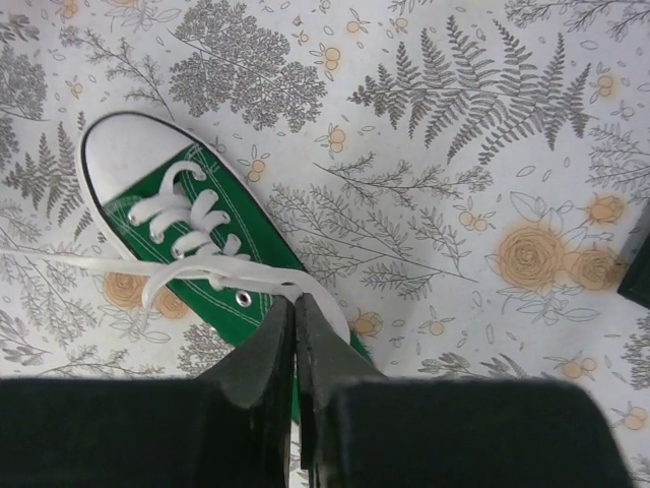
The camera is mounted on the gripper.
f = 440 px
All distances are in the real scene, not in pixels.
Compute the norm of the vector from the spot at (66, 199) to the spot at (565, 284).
36.9 cm
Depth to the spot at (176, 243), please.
29.5 cm
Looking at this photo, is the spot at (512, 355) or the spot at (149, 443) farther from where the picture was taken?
the spot at (512, 355)
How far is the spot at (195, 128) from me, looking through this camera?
32.6 cm
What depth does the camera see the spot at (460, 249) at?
30.4 cm
